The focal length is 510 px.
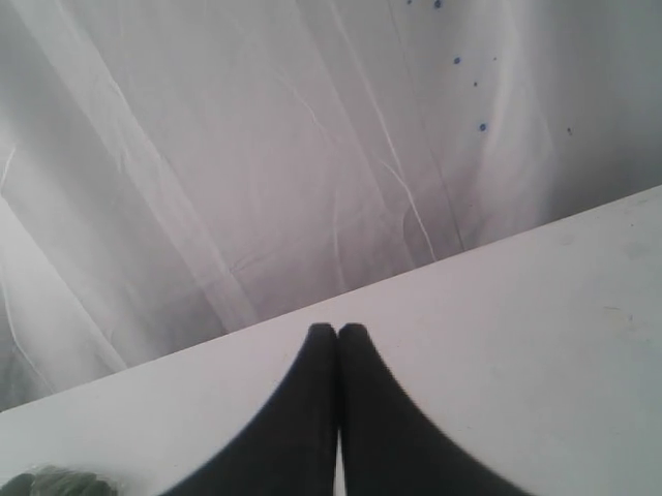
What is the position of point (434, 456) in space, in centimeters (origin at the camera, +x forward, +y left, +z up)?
(6.7, -1.4, -3.0)

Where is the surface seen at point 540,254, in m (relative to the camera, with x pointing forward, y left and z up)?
(0.696, -0.286, -0.040)

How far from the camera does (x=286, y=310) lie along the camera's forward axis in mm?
882

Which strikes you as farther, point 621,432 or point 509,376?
point 509,376

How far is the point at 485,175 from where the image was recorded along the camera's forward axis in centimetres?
79.7

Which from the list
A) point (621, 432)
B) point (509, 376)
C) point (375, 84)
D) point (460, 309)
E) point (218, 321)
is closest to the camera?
point (621, 432)

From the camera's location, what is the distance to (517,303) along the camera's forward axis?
611mm

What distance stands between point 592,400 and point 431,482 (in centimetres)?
45.8

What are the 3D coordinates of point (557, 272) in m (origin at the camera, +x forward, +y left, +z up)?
(0.646, -0.286, -0.059)

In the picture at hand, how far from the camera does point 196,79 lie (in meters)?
0.74

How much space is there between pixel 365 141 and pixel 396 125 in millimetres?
52

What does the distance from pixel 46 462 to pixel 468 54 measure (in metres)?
0.78

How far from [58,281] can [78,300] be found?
1.72 inches

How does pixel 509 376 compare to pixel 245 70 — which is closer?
pixel 509 376

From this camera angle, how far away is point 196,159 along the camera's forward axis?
78.4cm

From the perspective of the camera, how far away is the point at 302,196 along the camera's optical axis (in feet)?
2.65

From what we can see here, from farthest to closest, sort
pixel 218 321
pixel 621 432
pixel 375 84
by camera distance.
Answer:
pixel 218 321
pixel 375 84
pixel 621 432

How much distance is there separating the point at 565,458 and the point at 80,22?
0.77 metres

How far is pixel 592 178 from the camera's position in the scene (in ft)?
2.62

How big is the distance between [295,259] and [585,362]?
1.558ft

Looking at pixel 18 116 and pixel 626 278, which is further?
pixel 18 116

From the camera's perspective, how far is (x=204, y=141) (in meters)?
0.77

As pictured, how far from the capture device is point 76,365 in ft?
2.98
